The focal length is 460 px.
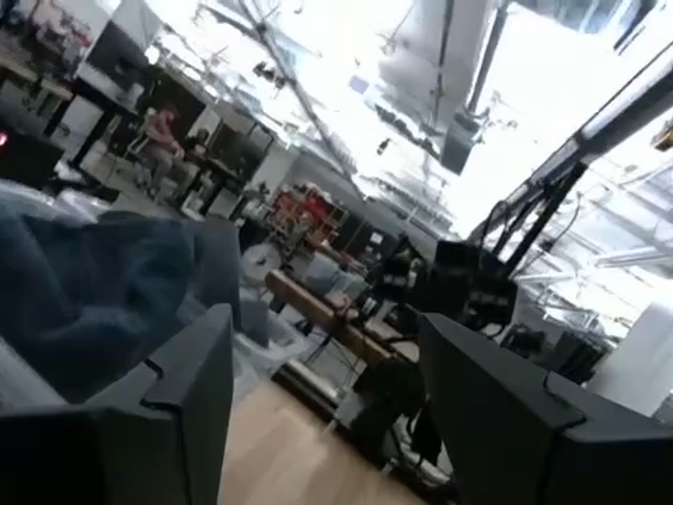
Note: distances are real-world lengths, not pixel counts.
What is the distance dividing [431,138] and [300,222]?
1.703 m

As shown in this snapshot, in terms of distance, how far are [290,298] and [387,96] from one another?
12.404 ft

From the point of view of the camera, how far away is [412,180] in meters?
5.205

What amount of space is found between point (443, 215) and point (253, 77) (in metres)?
2.642

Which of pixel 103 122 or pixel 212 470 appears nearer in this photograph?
pixel 212 470

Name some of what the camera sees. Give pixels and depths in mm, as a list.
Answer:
- blue hat (70, 296): 262 mm

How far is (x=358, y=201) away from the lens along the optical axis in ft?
17.122

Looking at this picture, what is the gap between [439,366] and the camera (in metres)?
0.094

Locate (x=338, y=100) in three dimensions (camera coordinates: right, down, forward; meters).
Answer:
(0.015, -1.731, 5.186)

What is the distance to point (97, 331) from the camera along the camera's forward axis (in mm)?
236

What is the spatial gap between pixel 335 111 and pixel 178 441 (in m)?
5.395

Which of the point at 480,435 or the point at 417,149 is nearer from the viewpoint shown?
the point at 480,435

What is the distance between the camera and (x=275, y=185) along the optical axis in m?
5.077

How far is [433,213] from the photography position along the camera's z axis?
5193mm

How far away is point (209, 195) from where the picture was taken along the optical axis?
485.8cm

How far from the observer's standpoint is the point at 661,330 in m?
3.981

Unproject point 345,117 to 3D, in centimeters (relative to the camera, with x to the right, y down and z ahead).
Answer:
(9.5, -154.4, 521.0)

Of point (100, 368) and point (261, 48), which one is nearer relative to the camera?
point (100, 368)
